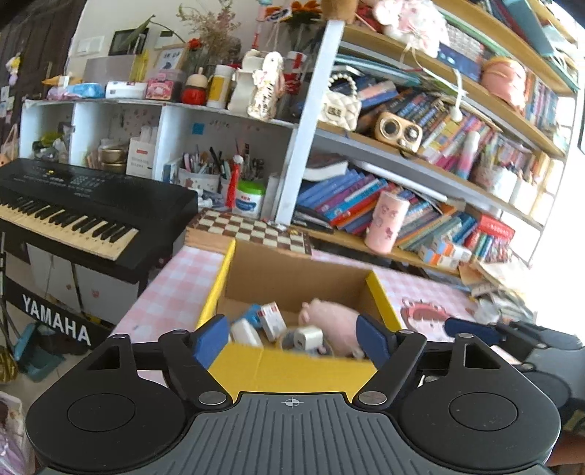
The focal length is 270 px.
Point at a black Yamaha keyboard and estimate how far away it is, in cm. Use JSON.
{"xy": [84, 212], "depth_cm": 53.6}
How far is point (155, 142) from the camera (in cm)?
74.6
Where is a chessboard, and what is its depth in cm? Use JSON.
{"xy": [252, 228], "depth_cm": 65.1}
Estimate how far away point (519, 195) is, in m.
0.650
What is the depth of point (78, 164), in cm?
74.5
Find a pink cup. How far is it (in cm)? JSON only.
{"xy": [387, 223], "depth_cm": 72.3}
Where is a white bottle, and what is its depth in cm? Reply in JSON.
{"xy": [245, 330], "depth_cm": 36.1}
